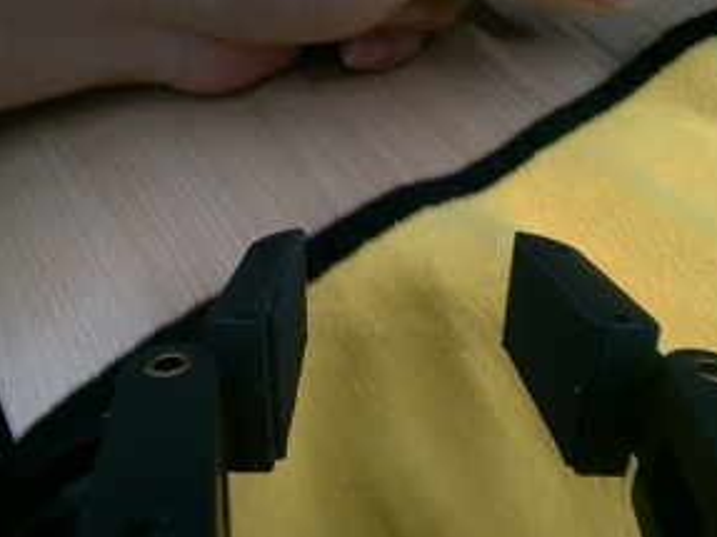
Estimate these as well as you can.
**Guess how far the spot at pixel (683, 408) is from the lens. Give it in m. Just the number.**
0.062

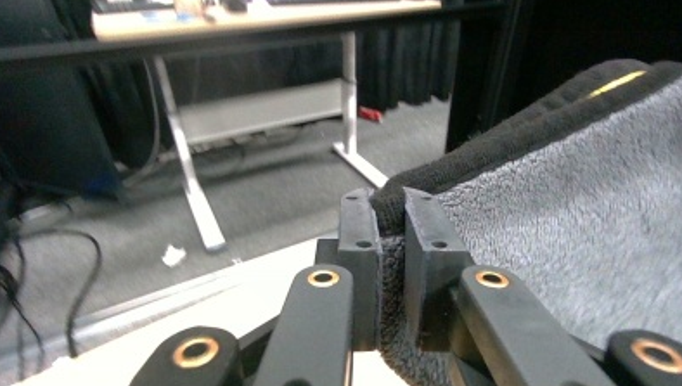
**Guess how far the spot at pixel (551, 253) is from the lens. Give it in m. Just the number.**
0.112

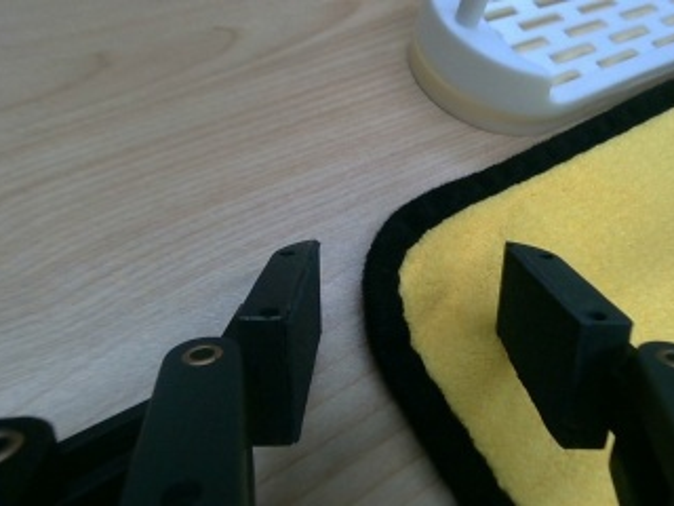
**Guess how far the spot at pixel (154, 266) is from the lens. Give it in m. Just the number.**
0.117

